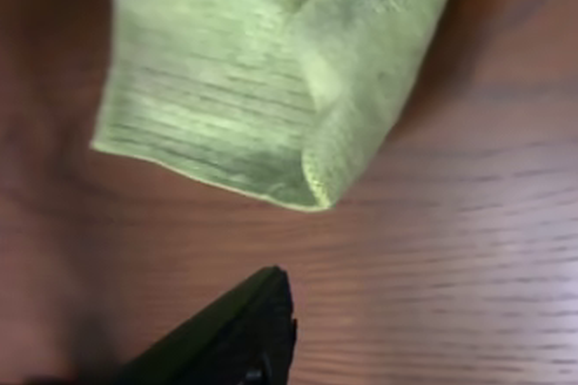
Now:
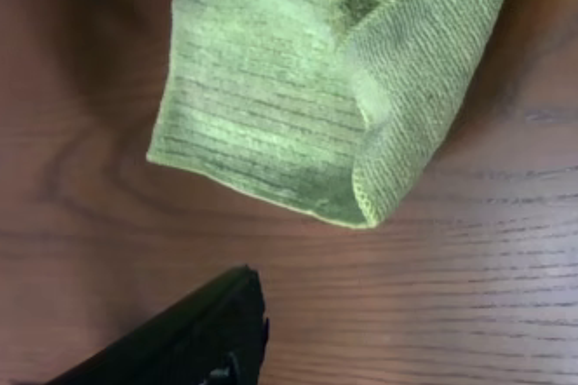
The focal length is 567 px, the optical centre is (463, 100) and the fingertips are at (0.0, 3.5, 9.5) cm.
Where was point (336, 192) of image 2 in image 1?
[291, 175]
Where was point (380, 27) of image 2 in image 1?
[329, 5]
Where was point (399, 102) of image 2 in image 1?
[350, 82]
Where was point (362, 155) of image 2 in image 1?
[313, 137]
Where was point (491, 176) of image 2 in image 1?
[446, 155]
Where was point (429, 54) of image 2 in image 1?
[379, 33]
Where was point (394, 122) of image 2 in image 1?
[344, 103]
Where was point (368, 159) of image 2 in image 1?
[319, 140]
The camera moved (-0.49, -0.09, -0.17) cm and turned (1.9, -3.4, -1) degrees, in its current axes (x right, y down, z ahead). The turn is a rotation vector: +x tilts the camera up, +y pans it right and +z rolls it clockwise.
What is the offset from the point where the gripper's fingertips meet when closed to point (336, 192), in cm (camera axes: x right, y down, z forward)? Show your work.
In image 1: (291, 175)
Lens distortion: small, but the shift is too small to rely on once the turn is undone
Estimated depth ≈ 27.4 cm
Right of the camera = (x - centre x) * depth / focal length = (336 - 463) * 27.4 / 567 = -6.1 cm
Down from the camera = (y - centre y) * depth / focal length = (192 - 100) * 27.4 / 567 = 4.4 cm
Offset = (right, down, depth) - fingertips = (-6.1, 4.4, 27.4) - (0.0, 3.5, 9.5) = (-6.1, 0.9, 17.9) cm
Between the fingers? no
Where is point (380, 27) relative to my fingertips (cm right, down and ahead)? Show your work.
In image 1: (329, 5)
Lens distortion: small
With the camera's turn undone = (329, 5) rotated by (-1.9, 3.4, 1) degrees = (366, 23)
Parallax in x = 366 - 380 = -14 px
Pixels from centre = 366 - 463 = -97 px
Depth = (focal length * move right - pixels from centre * move ahead) / parallax = (567 * (-0.49) - (-97) * (-0.17)) / (-14) = (-277.83 - 16.49) / (-14) = -294.32 / (-14) = 21.0 cm
Right of the camera = (x - centre x) * depth / focal length = (380 - 463) * 21.0 / 567 = -3.1 cm
Down from the camera = (y - centre y) * depth / focal length = (27 - 100) * 21.0 / 567 = -2.7 cm
Offset = (right, down, depth) - fingertips = (-3.1, -2.7, 21.0) - (0.0, 3.5, 9.5) = (-3.1, -6.2, 11.5) cm
Between the fingers? no
